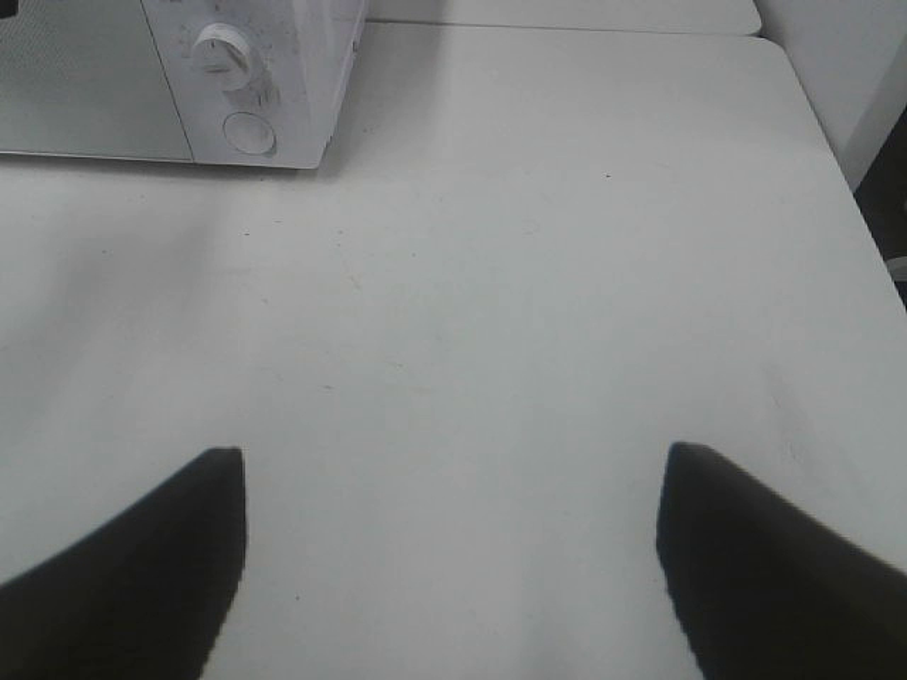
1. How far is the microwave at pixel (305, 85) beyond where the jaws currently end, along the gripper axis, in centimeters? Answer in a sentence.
The gripper's remaining advance to be level with the microwave is 39.3 centimeters.
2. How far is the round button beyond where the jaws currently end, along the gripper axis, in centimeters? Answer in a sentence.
The gripper's remaining advance to be level with the round button is 41.3 centimeters.
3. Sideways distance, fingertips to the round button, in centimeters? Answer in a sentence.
To line the gripper up with the round button, it needs to move 13.5 centimeters to the left.
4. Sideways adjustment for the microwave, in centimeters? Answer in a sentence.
The lateral offset of the microwave from the gripper fingertips is 8.9 centimeters to the left.
